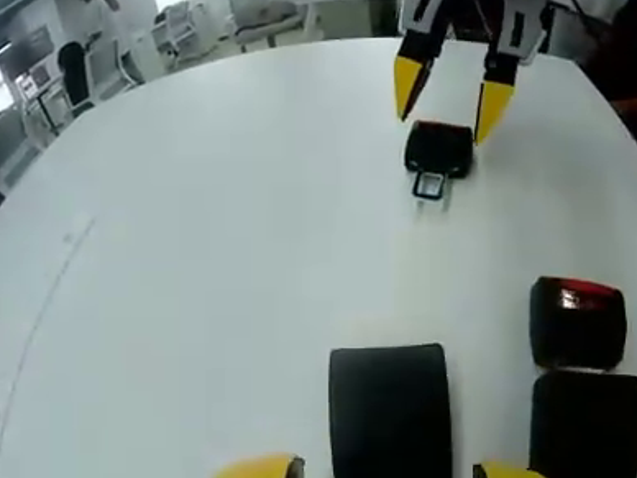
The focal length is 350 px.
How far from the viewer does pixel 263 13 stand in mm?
1901

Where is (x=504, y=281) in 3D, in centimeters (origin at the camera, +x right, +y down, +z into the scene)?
(10.6, 2.2, 17.9)

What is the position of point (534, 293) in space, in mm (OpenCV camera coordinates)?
(106, 24, 147)

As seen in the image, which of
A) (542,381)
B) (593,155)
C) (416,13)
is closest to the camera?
(542,381)

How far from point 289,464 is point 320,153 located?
0.247 meters

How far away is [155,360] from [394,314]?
14.8 centimetres

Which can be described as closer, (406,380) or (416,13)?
(406,380)

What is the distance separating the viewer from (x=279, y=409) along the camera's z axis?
157 mm

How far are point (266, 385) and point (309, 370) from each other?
24 millimetres

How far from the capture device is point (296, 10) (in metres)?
1.882

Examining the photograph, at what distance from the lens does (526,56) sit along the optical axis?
18.0 cm

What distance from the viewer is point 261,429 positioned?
0.497 ft

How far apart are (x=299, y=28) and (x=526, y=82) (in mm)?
1901

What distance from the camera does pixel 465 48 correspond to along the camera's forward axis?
18.26 inches

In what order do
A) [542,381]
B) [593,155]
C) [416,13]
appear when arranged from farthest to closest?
[593,155]
[416,13]
[542,381]

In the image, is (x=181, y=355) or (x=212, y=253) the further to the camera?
(x=212, y=253)

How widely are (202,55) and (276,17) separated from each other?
1.241 meters

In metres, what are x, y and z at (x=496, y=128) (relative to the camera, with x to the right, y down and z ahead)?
(0.160, -0.110, 0.287)

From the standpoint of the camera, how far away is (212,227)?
0.257 m

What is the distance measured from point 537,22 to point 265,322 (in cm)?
26.0

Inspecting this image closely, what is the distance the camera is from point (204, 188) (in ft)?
0.971

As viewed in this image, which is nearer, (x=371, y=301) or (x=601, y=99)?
(x=371, y=301)

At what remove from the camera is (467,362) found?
153 mm
